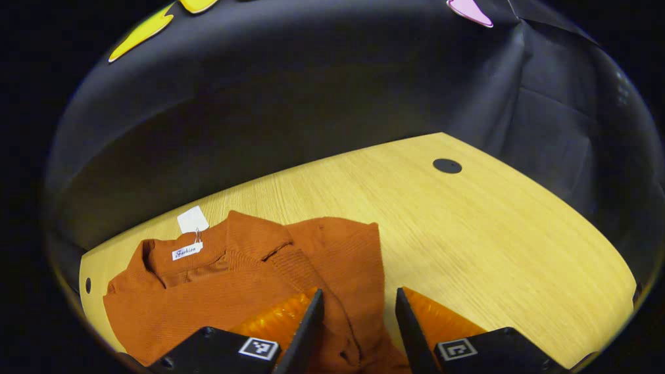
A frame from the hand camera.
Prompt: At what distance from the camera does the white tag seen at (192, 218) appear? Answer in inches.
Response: Looks like 11.2 in.

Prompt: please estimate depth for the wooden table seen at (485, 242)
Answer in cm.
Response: Looks like 19.6 cm.

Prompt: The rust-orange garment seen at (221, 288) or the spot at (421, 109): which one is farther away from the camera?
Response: The more distant is the spot at (421, 109).

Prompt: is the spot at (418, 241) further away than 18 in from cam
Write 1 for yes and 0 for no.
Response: 0

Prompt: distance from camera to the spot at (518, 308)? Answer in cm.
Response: Depth: 11.3 cm.

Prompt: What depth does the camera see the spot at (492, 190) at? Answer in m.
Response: It's 0.274 m away.

